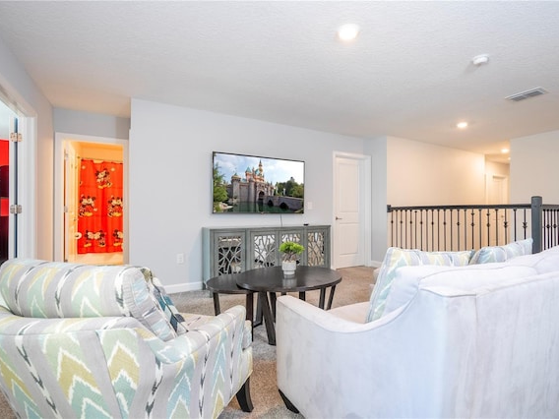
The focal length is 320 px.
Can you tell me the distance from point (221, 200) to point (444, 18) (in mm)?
3013

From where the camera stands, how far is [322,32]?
2.23 metres

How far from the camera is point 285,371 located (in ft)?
4.84

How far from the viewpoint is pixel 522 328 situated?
100 cm

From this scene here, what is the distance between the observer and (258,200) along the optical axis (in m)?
4.41

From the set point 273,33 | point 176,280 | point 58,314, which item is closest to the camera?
point 58,314

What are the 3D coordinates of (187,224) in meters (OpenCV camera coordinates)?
(-1.14, 0.19, 4.00)

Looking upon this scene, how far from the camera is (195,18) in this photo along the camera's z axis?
211cm

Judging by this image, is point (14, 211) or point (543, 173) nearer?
point (14, 211)

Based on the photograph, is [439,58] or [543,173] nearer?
[439,58]

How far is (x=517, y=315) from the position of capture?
3.18ft

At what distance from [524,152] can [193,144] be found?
17.4 ft

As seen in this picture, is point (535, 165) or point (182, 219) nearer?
point (182, 219)

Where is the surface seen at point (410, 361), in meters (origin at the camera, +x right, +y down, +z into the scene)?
(0.39, 0.45, 0.94)

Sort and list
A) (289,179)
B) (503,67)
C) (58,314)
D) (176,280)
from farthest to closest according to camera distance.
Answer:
(289,179), (176,280), (503,67), (58,314)

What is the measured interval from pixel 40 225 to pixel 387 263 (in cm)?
373

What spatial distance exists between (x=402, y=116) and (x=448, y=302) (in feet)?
12.5

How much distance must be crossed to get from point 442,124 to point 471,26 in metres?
2.56

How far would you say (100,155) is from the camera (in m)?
6.94

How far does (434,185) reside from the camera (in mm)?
5789

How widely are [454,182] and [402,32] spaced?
185 inches

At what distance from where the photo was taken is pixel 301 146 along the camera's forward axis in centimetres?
486

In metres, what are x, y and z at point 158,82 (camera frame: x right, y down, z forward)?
(-1.18, -1.25, 3.18)
